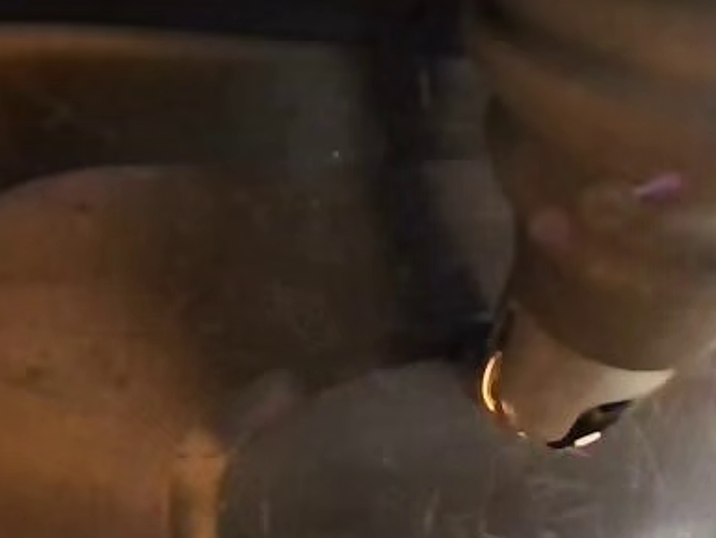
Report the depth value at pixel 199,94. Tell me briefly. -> The depth is 7 cm.
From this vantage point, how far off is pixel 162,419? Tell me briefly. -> The camera is 7 cm from pixel 162,419.
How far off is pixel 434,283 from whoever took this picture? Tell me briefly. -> The camera is 8 cm from pixel 434,283.
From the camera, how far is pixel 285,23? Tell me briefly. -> 6 cm from the camera.
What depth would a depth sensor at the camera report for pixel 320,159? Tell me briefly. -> It's 7 cm away.
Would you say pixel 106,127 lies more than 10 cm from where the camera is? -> no
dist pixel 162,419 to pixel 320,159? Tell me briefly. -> It's about 4 cm.
